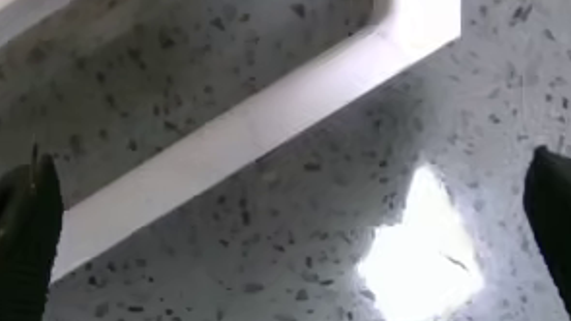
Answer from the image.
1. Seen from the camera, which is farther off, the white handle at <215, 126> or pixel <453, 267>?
Pixel <453, 267>.
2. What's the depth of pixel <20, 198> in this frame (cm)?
Roughly 9.3 centimeters.
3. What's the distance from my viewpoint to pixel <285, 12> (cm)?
Roughly 16.8 centimeters.
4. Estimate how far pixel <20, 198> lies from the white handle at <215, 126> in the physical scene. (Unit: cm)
Roughly 5.6 centimeters.
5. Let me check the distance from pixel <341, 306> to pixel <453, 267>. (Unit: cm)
Roughly 3.4 centimeters.
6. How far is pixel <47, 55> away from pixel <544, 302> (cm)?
Roughly 15.6 centimeters.
